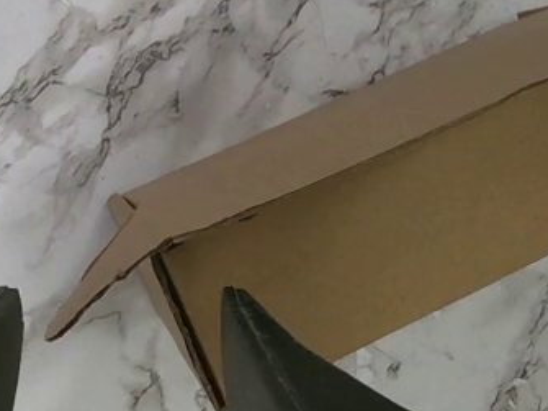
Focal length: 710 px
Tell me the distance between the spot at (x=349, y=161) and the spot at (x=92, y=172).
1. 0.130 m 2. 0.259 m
1

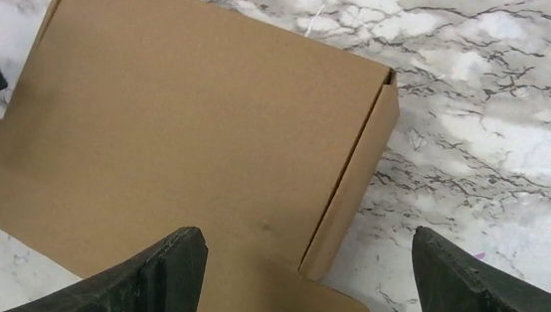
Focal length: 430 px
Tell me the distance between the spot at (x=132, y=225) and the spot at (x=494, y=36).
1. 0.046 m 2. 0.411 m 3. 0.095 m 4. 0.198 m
4

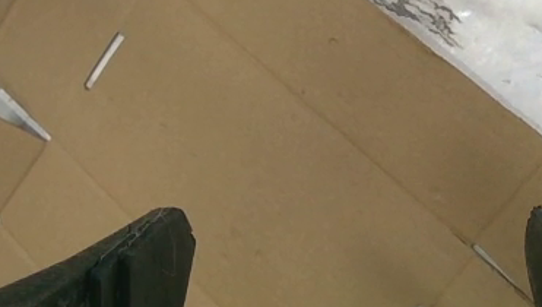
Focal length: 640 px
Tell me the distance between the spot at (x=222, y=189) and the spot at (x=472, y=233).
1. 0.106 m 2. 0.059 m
1

